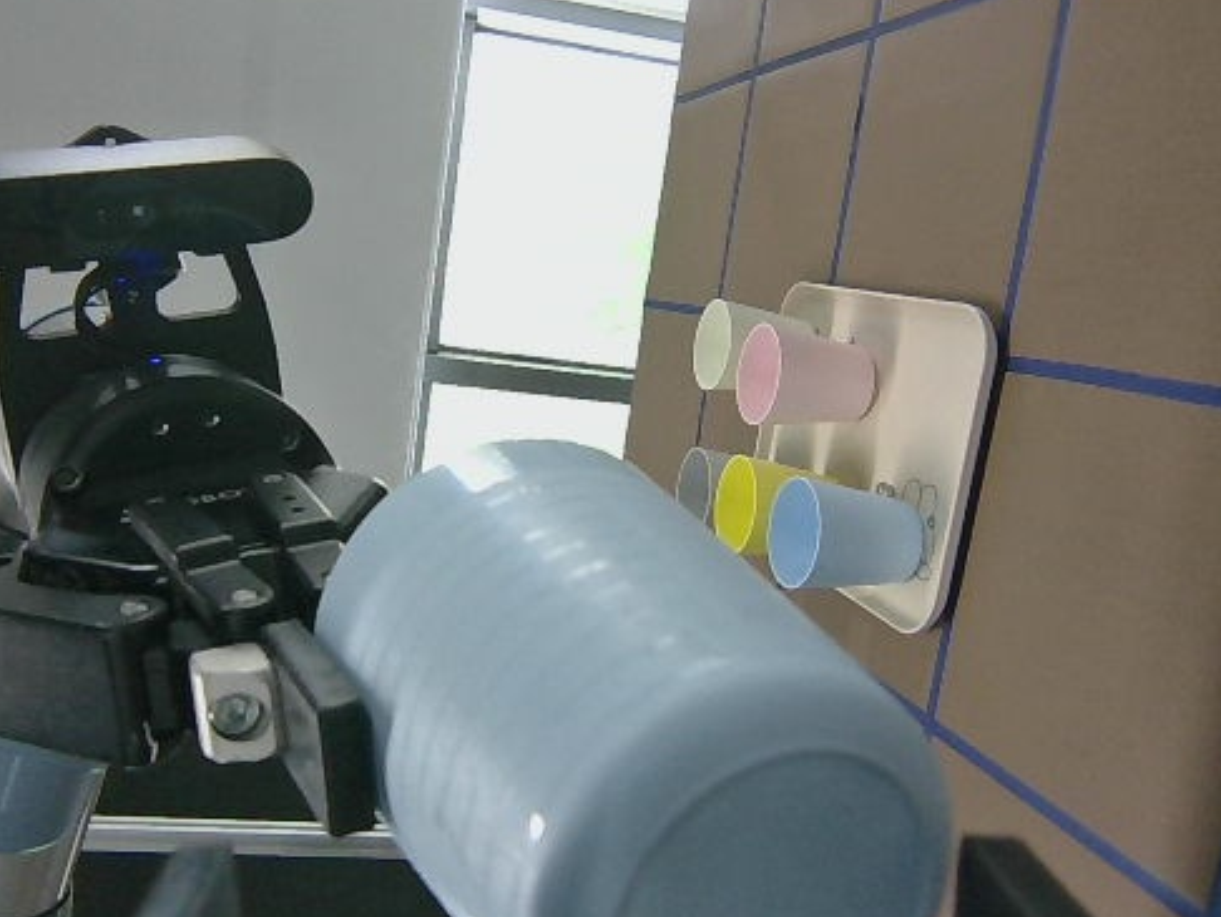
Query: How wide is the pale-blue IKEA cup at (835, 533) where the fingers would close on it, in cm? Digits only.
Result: 6.5
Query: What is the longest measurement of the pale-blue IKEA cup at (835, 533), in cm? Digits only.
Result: 10.1
